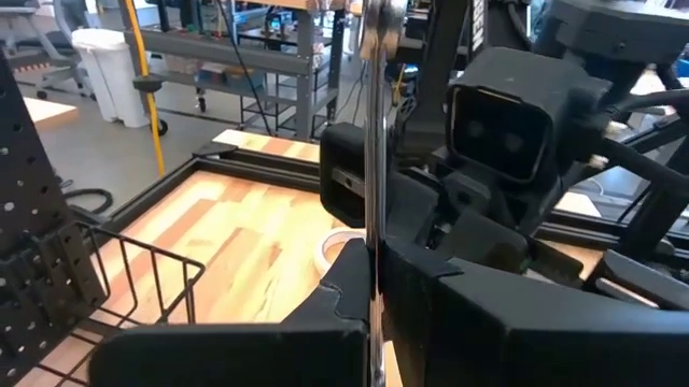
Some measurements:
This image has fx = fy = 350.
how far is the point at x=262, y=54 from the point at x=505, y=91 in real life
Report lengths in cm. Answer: 208.9 cm
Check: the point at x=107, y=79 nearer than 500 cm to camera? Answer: yes
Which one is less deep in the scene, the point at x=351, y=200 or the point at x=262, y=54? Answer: the point at x=351, y=200
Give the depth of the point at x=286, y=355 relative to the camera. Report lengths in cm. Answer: 3.3 cm
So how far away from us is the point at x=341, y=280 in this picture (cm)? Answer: 7.3 cm
